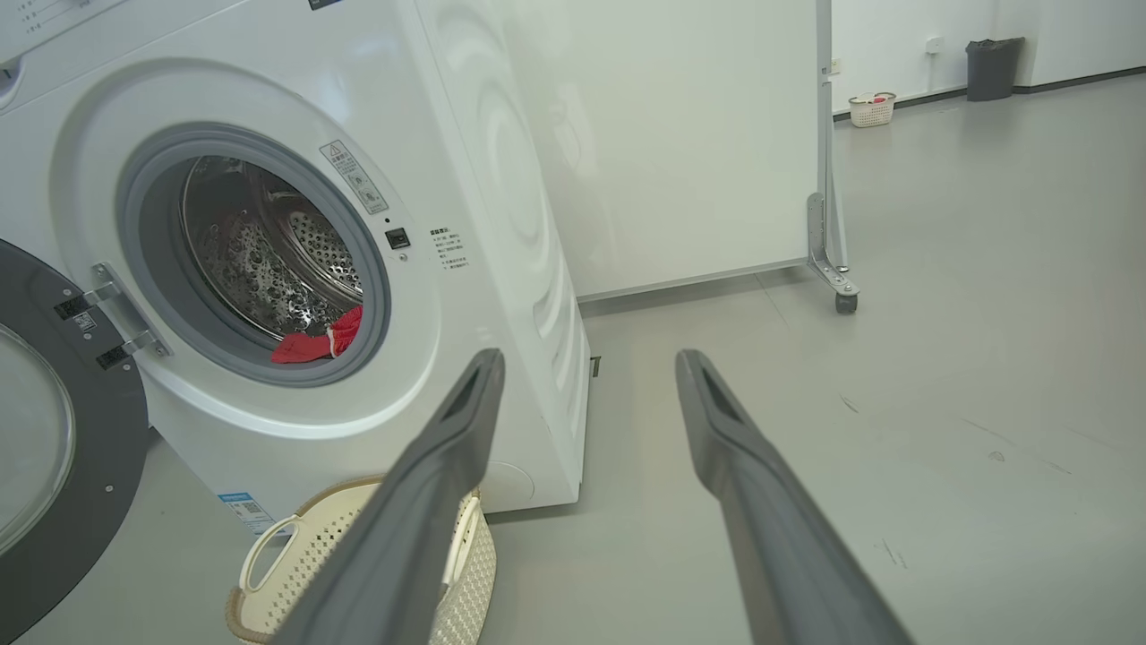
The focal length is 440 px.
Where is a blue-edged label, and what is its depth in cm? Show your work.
Location: (240, 503)
Endpoints: (231, 493), (266, 529)
Size in pixels = sqrt((266 - 231)^2 + (529 - 493)^2) = 50 px
Physical size ≈ 8.5 cm
Depth = focal length * physical size / size in pixels = 440 * 8.5 / 50 = 74.8 cm
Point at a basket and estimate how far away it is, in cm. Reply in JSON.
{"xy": [260, 603], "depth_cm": 52.1}
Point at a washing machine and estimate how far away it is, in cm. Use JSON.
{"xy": [363, 153], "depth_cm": 43.6}
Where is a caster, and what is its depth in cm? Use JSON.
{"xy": [845, 301], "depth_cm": 95.7}
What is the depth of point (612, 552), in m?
0.620
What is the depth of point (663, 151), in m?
0.978
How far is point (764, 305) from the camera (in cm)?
110.4
